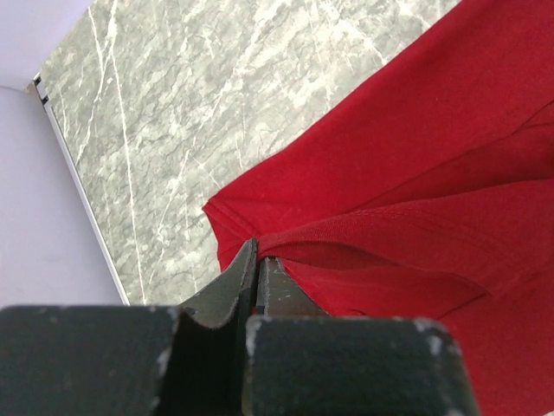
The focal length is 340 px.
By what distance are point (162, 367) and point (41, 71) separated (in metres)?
0.513

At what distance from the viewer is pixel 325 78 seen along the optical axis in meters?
0.266

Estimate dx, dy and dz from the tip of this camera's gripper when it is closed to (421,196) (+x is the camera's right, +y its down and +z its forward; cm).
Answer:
(10.9, -2.8, 9.0)

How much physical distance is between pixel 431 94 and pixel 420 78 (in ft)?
0.044

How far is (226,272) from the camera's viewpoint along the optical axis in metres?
0.106

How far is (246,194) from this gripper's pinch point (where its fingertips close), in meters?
0.145

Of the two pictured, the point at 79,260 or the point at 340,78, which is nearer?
the point at 340,78

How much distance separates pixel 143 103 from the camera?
351 mm

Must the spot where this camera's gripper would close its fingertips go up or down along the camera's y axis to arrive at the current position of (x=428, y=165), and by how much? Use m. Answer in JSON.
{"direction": "up", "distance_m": 0.048}

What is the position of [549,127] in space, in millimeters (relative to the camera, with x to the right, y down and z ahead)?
(165, -50, 202)

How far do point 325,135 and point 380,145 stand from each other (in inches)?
1.65

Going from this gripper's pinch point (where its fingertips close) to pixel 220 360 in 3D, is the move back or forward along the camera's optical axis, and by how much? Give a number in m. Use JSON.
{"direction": "back", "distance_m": 0.099}

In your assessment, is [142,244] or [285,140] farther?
[142,244]

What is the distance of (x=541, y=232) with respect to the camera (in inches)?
8.49

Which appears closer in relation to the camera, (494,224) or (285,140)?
(494,224)

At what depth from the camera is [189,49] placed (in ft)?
1.051

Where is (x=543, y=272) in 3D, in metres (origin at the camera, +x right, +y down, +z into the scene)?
(0.174, 0.040, 0.217)

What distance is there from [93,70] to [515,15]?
0.395 m

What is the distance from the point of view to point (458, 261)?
23.6 cm

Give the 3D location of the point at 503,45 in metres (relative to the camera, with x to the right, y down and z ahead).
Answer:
(0.143, -0.103, 0.210)

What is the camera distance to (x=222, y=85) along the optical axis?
307mm

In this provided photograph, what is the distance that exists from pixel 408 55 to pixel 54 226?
0.421 meters

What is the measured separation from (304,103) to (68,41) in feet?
1.021

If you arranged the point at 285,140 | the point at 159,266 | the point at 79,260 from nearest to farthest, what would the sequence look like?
the point at 285,140 → the point at 159,266 → the point at 79,260

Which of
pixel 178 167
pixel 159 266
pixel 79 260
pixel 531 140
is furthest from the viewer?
pixel 79 260

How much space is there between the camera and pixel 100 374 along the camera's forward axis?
3.0 cm

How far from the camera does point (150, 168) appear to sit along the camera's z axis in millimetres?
354
